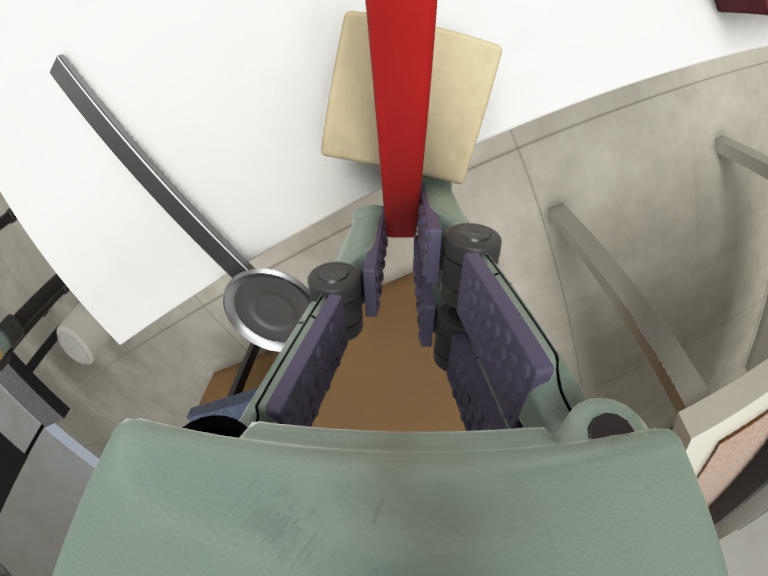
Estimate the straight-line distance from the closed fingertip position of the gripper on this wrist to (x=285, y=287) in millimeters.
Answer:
79

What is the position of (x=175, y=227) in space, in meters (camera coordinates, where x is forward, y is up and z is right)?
(0.172, 0.034, -0.117)

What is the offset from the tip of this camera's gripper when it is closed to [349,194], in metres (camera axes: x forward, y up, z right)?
(0.030, 0.028, -0.022)

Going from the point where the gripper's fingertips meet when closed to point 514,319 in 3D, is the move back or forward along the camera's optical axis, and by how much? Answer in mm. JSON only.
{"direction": "back", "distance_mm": 68}

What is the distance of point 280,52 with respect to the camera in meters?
0.121

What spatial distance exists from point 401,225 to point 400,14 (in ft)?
0.273

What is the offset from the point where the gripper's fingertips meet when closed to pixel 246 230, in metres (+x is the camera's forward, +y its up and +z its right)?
(0.043, 0.014, -0.078)

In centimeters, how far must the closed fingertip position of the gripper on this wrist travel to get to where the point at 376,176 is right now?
4.4

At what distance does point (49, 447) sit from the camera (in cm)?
253.6

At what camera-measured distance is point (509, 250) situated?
1033 mm

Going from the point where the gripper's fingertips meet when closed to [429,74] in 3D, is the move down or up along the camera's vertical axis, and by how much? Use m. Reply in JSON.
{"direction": "up", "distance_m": 0.026}

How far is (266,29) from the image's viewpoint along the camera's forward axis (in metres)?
0.115

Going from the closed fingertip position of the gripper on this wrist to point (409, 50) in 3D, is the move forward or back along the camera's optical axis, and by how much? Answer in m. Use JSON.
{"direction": "back", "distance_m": 0.076}

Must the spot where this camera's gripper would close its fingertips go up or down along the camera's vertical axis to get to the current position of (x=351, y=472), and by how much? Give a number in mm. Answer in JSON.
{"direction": "down", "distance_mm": 36}

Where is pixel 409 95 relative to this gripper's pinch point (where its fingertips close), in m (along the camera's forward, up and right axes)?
(-0.064, 0.024, -0.001)

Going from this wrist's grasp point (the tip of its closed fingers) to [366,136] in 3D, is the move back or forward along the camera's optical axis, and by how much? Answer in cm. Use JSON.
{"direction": "back", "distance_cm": 2.3}

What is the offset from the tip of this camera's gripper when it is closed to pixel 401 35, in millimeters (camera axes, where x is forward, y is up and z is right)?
(-79, 28, -3)

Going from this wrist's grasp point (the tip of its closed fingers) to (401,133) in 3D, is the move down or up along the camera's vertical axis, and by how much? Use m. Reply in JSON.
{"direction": "up", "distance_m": 0.021}
